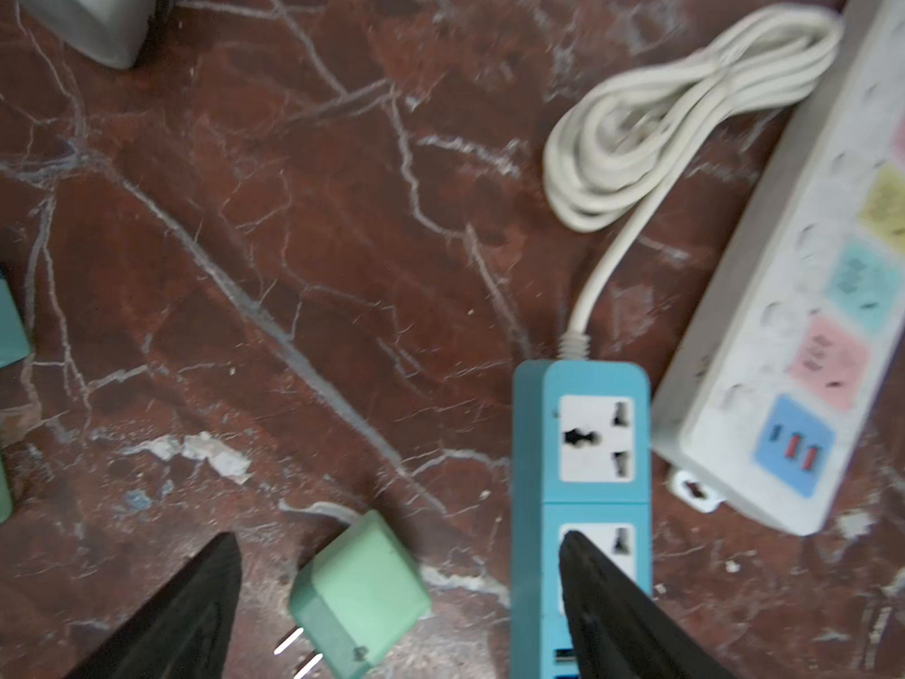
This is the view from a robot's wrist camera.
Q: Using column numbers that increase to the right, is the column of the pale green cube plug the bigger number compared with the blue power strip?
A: No.
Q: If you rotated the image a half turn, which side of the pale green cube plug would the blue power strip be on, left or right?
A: Left.
